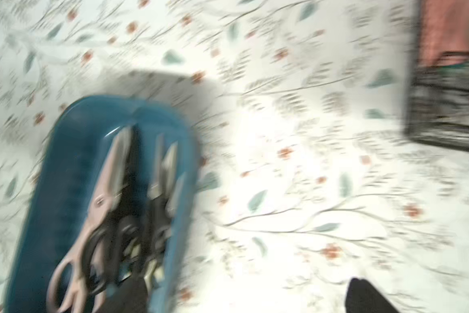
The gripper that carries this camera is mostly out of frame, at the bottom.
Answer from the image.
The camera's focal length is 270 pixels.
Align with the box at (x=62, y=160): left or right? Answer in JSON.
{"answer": "left"}
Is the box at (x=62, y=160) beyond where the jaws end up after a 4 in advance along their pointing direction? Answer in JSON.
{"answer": true}
